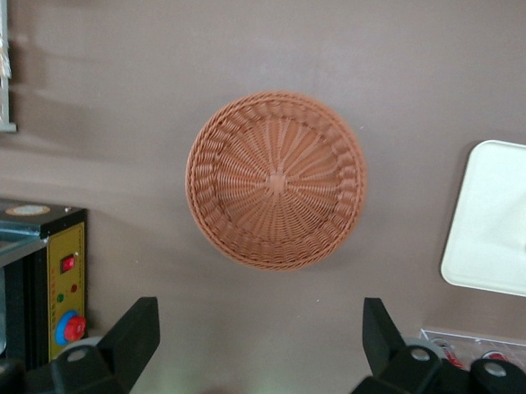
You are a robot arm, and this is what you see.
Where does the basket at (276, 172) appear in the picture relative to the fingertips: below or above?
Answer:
Above
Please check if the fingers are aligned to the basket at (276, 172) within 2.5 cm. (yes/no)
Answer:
Yes
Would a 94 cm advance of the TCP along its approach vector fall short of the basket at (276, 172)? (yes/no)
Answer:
No
